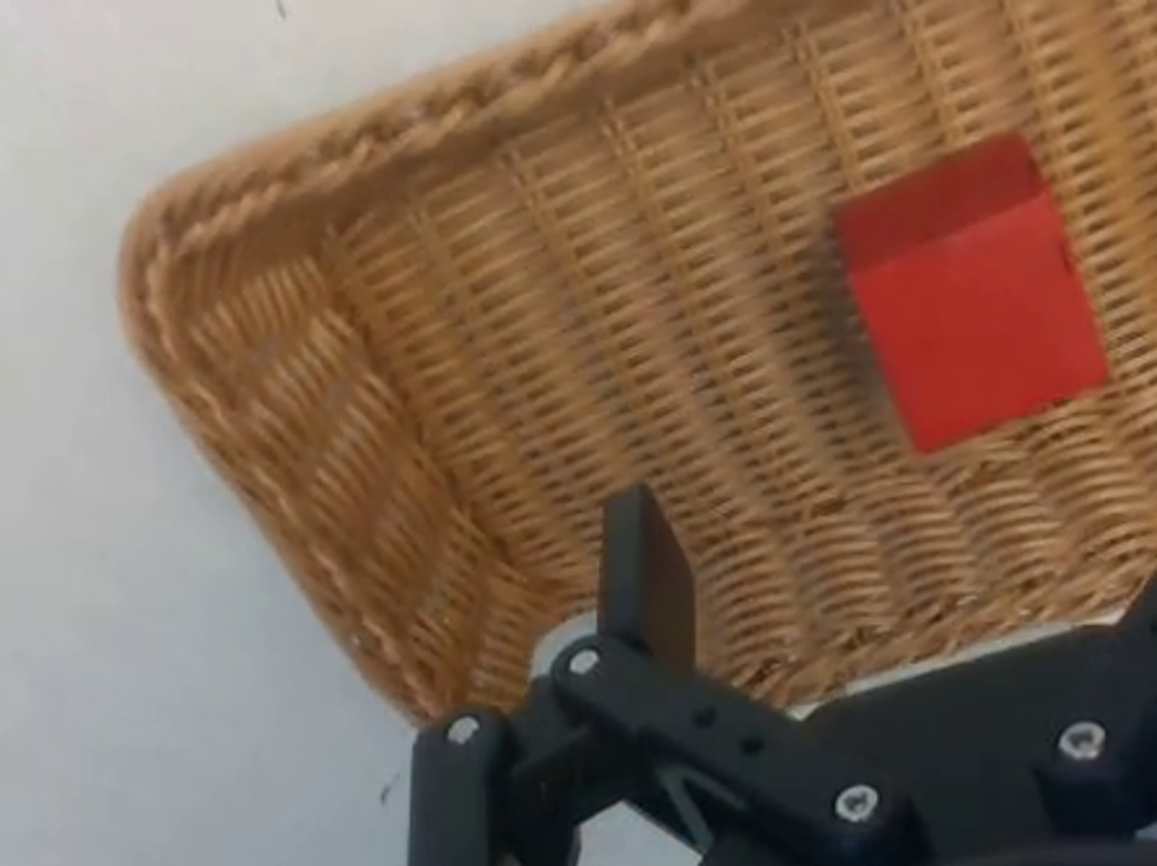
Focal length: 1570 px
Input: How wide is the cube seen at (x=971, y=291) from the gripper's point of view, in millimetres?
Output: 48 mm.
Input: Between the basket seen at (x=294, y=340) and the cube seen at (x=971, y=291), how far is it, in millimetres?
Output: 173 mm.
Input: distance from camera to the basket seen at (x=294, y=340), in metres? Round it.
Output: 0.40 m.
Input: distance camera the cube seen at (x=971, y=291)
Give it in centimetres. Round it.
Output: 36 cm.
